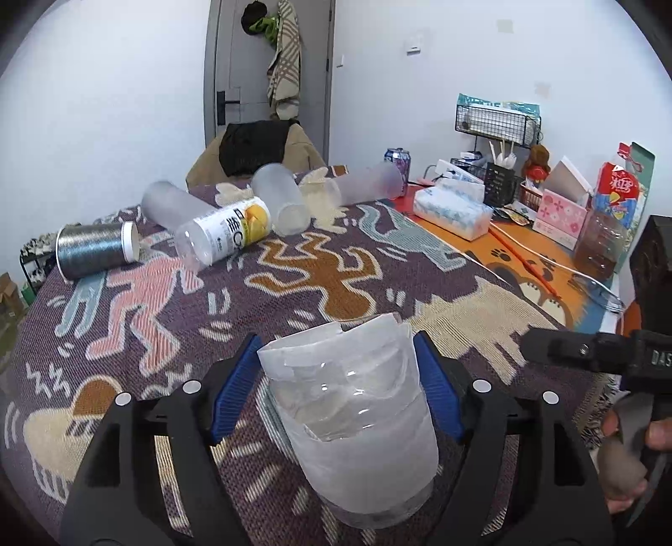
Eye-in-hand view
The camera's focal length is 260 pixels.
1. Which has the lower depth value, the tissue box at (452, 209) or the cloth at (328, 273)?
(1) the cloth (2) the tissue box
(1)
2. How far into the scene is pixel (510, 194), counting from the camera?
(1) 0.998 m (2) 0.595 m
(2)
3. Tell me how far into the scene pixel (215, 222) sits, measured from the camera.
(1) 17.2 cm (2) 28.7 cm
(2)
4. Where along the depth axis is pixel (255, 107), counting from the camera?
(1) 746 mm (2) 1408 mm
(2)
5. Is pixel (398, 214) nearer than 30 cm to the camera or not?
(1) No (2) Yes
(1)
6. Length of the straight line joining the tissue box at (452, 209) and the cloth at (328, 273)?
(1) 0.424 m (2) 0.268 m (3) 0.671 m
(2)
